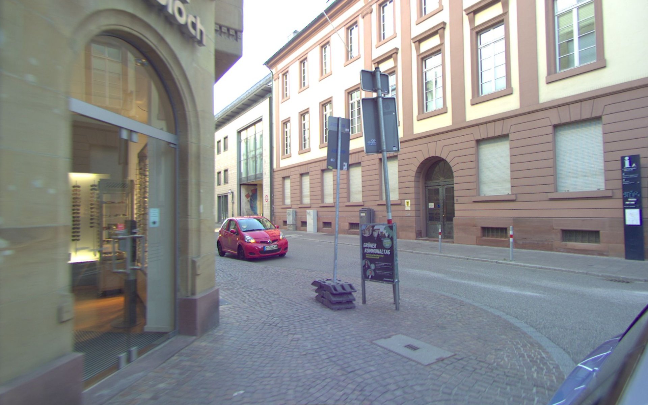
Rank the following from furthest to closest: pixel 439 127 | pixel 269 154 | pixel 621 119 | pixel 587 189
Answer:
pixel 269 154 → pixel 439 127 → pixel 587 189 → pixel 621 119

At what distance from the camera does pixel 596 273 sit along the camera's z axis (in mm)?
8102

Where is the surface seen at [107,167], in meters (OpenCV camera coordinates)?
(-4.53, -0.63, 7.16)

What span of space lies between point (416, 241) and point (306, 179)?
11.1 meters

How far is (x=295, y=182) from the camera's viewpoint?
2483 centimetres

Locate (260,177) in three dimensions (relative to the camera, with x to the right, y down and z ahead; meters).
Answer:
(-5.40, -1.84, 30.50)

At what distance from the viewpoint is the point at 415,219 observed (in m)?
15.7

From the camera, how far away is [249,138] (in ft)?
107

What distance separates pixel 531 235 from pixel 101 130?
1307 cm

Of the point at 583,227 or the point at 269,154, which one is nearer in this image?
the point at 583,227

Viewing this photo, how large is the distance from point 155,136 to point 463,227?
1282 cm

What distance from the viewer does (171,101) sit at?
386 cm

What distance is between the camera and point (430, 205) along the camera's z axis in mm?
15923

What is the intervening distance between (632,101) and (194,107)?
11810mm

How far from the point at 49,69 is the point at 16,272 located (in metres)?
6.01

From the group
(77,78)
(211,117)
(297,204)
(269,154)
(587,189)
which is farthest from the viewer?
(269,154)

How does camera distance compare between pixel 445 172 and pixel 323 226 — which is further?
pixel 323 226

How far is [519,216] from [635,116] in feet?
13.8

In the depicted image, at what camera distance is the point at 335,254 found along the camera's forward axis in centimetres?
1138

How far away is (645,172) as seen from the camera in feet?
30.0

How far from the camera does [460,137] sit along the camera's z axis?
13875mm

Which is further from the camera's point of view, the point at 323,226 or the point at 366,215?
the point at 323,226

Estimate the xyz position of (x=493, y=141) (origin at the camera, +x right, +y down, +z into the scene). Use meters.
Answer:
(6.74, -2.13, 12.94)
